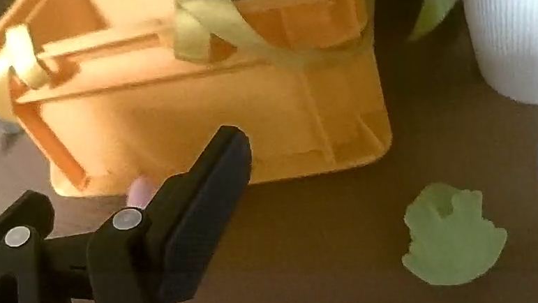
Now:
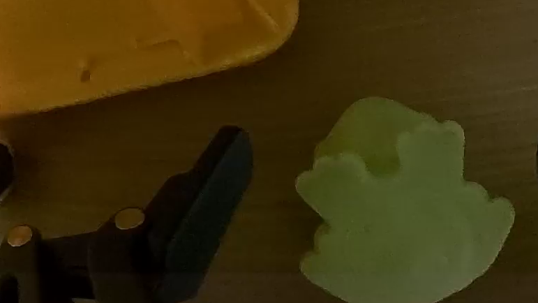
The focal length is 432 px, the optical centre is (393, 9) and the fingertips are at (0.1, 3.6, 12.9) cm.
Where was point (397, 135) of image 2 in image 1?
[452, 198]
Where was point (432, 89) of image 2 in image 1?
[469, 180]
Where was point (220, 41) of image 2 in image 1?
[345, 151]
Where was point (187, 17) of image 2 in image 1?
[327, 137]
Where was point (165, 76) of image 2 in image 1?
[312, 170]
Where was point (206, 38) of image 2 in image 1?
[337, 149]
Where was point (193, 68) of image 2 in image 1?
[331, 166]
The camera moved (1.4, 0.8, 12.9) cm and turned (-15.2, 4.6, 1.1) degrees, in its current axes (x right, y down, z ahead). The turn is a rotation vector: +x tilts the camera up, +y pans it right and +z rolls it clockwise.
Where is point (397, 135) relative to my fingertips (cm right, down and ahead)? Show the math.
Same point in image 1: (452, 198)
Lens distortion: too large to triangulate
Depth ≈ 11.1 cm
Right of the camera = (x − centre x) × depth / focal length = (397 − 393) × 11.1 / 432 = 0.1 cm
Down from the camera = (y − centre y) × depth / focal length = (135 − 9) × 11.1 / 432 = 3.2 cm
Offset = (right, down, depth) − fingertips = (0.1, 3.2, 11.1) − (0.1, 3.6, 12.9) = (0.0, -0.4, -1.8) cm
Between the fingers? yes
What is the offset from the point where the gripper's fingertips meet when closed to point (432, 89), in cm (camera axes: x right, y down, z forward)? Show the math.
Same point in image 1: (469, 180)
Lens distortion: too large to triangulate
Depth ≈ 15.6 cm
Right of the camera = (x − centre x) × depth / focal length = (432 − 393) × 15.6 / 432 = 1.4 cm
Down from the camera = (y − centre y) × depth / focal length = (89 − 9) × 15.6 / 432 = 2.9 cm
Offset = (right, down, depth) − fingertips = (1.4, 2.9, 15.6) − (0.1, 3.6, 12.9) = (1.3, -0.7, 2.7) cm
Between the fingers? no
